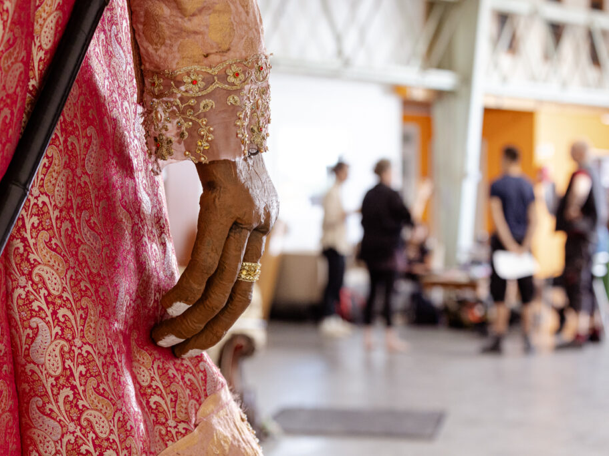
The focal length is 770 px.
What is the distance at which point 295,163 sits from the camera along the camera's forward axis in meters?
10.7

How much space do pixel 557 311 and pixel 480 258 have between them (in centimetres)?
197

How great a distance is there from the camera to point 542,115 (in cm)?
1408

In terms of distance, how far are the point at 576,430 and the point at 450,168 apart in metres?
7.90

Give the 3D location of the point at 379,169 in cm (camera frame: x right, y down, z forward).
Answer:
(64, -49, 658)

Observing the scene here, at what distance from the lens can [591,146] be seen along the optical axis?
14.8 m

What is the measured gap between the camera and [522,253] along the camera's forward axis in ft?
20.7

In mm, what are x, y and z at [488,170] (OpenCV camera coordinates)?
(3717, -1162, 15676)

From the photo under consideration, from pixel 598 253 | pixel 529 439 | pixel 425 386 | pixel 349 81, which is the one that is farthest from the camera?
pixel 349 81

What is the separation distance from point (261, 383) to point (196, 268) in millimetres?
4564

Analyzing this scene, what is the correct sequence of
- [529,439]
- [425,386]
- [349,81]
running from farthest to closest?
[349,81], [425,386], [529,439]

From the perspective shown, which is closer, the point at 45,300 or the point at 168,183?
the point at 45,300

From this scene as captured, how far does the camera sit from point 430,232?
1485cm

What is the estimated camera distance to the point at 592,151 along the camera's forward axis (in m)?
15.0

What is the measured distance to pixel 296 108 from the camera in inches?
410

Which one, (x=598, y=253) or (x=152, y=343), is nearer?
(x=152, y=343)

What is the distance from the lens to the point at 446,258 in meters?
11.8

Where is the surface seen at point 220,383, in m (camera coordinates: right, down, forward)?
(-0.10, 0.18, 0.88)

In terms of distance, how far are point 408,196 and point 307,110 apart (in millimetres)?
4761

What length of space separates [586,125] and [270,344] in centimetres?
1011

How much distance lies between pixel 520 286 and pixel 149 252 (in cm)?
594

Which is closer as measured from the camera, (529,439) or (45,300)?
(45,300)

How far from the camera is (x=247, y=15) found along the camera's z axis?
811mm
